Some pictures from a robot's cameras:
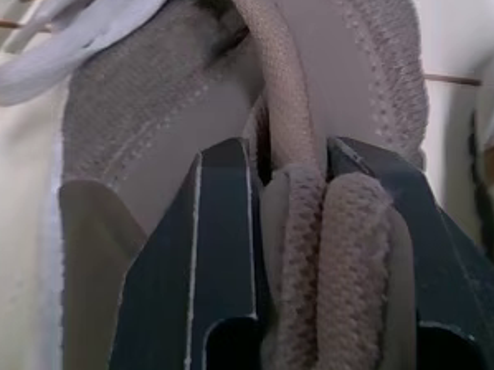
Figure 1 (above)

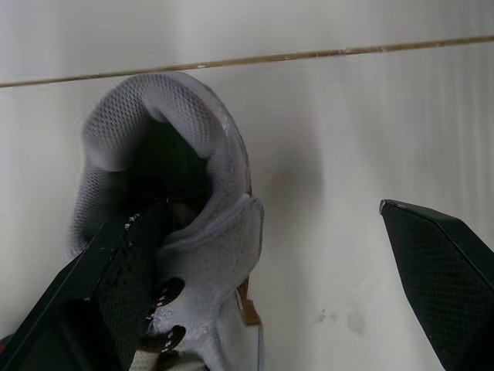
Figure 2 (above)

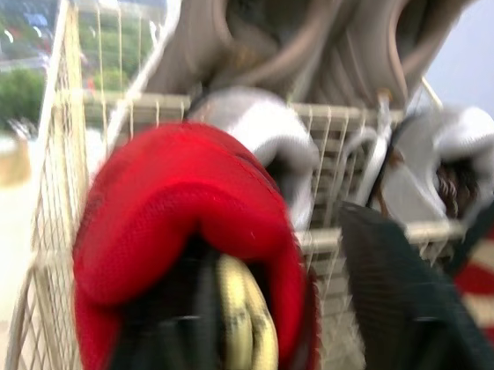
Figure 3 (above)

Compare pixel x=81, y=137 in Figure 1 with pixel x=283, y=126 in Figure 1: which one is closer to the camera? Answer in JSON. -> {"result": "pixel x=283, y=126 in Figure 1"}
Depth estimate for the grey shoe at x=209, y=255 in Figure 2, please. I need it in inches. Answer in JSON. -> {"result_in": 3.3}
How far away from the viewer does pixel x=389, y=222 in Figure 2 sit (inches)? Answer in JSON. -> {"result_in": 3.9}
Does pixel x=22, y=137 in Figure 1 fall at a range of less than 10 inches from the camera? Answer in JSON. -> {"result": true}
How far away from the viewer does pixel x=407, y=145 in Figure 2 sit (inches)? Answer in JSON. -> {"result_in": 5.1}
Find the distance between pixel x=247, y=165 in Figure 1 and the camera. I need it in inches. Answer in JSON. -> {"result_in": 3.2}
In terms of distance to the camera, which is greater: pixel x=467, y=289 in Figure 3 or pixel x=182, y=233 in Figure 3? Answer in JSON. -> {"result": "pixel x=467, y=289 in Figure 3"}
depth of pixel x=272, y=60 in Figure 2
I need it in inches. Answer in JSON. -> {"result_in": 5.2}
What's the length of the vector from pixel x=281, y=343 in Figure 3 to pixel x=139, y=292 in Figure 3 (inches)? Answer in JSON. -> {"result_in": 1.1}
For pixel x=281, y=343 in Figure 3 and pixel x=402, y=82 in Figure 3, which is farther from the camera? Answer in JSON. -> {"result": "pixel x=402, y=82 in Figure 3"}
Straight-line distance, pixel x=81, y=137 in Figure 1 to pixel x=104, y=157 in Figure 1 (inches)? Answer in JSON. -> {"result_in": 0.4}
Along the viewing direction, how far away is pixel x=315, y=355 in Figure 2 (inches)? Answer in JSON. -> {"result_in": 5.2}
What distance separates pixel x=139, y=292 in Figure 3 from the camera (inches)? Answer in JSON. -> {"result_in": 2.4}
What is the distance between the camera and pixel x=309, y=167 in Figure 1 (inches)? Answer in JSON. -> {"result_in": 3.2}
